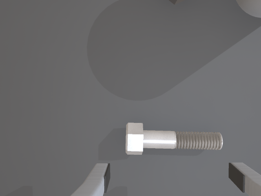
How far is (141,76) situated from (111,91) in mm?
32

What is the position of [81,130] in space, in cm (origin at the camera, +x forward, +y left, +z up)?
(20.8, 4.6, -3.1)

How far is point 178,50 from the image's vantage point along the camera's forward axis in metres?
0.20

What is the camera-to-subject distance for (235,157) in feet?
0.69

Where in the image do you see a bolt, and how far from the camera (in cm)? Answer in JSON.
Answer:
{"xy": [169, 139], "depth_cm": 18.9}

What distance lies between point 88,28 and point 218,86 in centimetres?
13.1

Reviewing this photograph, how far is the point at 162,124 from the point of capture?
208mm

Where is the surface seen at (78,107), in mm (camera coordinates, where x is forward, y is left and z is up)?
(206, 49, -9)

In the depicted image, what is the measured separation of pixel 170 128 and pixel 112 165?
0.218 feet

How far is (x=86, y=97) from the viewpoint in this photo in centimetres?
20.6

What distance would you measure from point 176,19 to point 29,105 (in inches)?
6.20

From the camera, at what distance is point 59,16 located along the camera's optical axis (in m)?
0.20

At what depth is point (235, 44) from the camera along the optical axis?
0.20 m

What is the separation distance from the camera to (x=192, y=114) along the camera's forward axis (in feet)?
0.68

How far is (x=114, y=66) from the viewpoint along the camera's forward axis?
0.20 m
